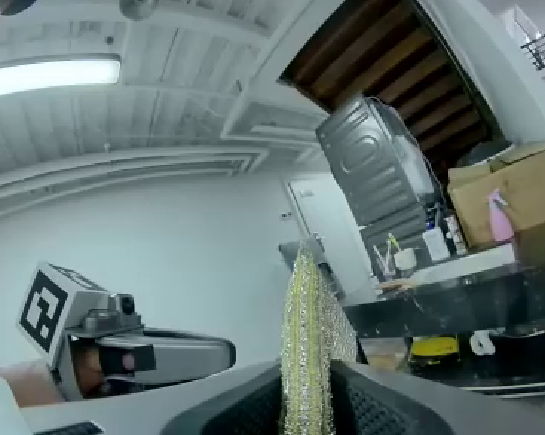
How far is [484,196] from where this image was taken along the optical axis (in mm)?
694

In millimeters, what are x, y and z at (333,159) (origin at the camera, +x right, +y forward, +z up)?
(441, 1623, 440)

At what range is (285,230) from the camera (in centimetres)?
304.3

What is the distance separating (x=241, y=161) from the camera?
116.90 inches

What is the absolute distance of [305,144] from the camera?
304.3cm

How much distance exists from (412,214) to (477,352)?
2.822 feet

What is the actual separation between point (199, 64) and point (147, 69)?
42.7cm

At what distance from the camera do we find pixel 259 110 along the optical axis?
2417 mm

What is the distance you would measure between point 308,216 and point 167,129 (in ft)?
7.139

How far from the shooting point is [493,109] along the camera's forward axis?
64.82 inches

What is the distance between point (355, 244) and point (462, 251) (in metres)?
2.945

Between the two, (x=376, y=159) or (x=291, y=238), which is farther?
(x=291, y=238)

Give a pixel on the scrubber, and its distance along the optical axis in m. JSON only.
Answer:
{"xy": [303, 373], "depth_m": 0.073}

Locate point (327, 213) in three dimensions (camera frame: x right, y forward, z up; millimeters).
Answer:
(895, 3623, 83)

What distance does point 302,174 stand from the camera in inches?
145.62

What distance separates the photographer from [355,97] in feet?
4.556

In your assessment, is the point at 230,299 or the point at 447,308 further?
the point at 230,299

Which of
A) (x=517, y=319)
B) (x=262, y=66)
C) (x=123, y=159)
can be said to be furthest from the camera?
(x=123, y=159)
